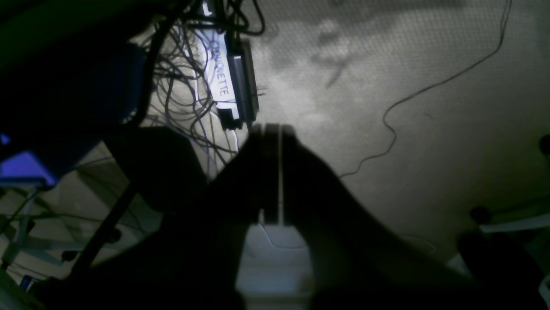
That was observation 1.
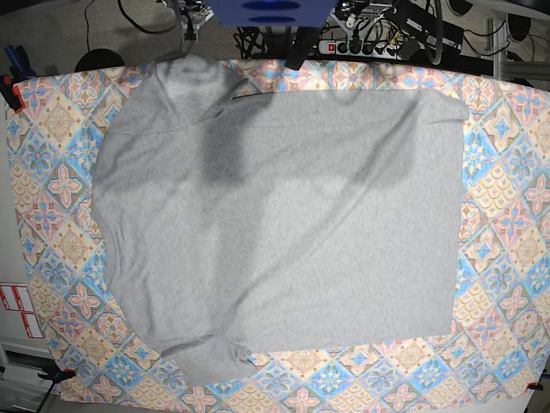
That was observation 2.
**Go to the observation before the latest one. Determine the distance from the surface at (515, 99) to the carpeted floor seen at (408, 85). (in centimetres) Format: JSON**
{"result_cm": 33.8}

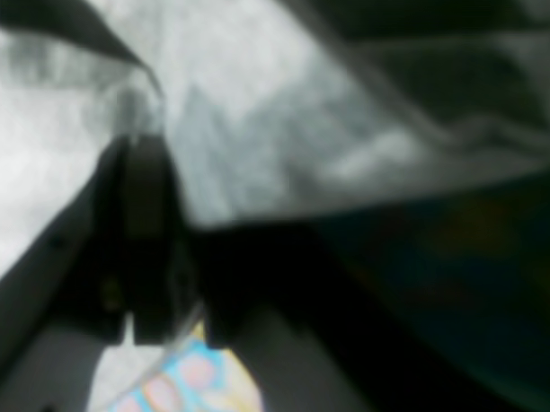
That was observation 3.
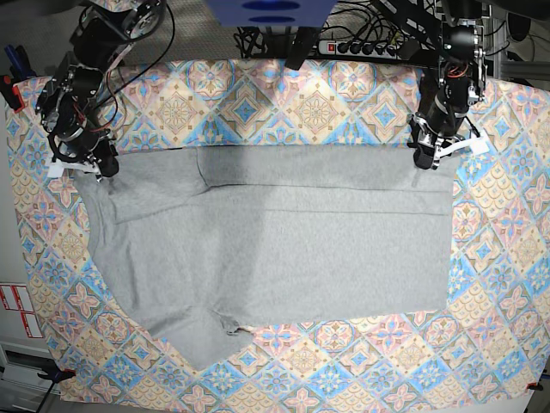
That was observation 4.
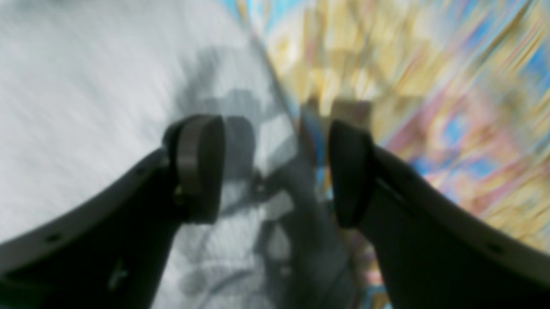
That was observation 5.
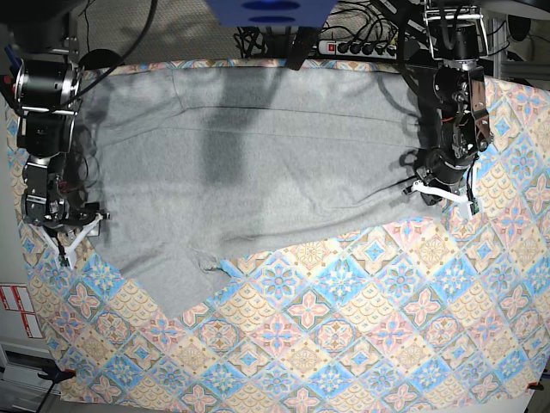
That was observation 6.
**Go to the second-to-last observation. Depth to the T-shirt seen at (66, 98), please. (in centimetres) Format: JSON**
{"result_cm": 13.0}

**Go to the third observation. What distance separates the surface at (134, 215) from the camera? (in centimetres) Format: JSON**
{"result_cm": 9.0}

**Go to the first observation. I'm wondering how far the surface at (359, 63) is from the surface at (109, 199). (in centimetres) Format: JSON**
{"result_cm": 110.4}

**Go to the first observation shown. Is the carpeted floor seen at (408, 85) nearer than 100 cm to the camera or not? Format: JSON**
{"result": true}

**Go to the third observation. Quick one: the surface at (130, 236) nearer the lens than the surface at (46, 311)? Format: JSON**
{"result": false}

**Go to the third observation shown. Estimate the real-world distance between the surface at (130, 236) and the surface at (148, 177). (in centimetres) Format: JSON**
{"result_cm": 1.3}

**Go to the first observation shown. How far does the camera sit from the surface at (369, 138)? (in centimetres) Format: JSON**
{"result_cm": 78.7}

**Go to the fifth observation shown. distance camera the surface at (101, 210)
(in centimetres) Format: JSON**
{"result_cm": 6.1}

